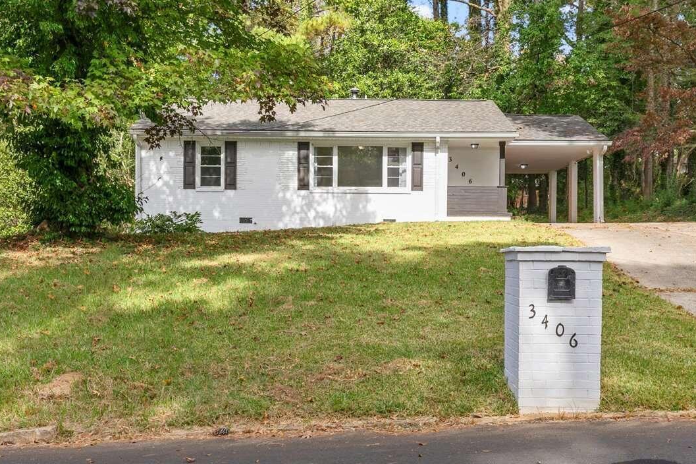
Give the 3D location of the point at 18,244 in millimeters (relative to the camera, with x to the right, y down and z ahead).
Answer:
(-6571, 244, 12710)

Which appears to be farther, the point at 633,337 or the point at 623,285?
the point at 623,285

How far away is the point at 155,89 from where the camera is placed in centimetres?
1118

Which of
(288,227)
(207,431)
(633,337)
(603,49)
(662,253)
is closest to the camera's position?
(207,431)

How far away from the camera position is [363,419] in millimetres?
5108

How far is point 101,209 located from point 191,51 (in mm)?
3641

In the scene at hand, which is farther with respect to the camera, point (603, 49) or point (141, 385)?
point (603, 49)

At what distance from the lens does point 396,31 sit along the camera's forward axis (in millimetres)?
28883

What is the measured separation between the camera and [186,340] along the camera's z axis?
22.8ft

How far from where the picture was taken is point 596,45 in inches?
1087

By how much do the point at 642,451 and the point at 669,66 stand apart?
24079 mm

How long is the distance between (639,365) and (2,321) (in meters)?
7.08

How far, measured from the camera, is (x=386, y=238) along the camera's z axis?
14287 millimetres

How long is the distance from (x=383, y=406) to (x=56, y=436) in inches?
103

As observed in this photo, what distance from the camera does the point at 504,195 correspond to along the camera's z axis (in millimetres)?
19212

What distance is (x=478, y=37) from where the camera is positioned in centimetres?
3055

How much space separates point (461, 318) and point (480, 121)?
43.3ft

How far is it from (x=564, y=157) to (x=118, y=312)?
18.9 meters

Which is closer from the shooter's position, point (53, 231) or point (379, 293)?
point (379, 293)

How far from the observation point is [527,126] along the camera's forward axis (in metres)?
21.9

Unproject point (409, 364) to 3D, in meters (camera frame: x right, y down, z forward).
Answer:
(0.60, 1.28, 6.18)

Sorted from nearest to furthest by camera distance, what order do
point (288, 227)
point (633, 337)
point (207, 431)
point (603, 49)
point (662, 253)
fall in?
point (207, 431), point (633, 337), point (662, 253), point (288, 227), point (603, 49)

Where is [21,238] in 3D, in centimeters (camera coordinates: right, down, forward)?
(-683, 13, 1334)
